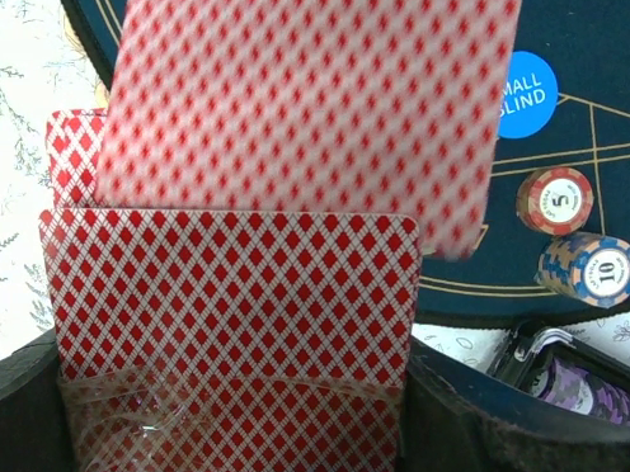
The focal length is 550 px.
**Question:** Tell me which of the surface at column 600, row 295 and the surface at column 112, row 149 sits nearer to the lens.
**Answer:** surface at column 112, row 149

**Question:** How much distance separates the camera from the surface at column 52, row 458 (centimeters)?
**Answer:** 9

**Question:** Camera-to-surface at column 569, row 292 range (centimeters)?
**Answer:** 35

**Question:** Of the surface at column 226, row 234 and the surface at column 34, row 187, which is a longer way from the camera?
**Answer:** surface at column 34, row 187

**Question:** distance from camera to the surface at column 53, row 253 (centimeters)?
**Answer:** 9

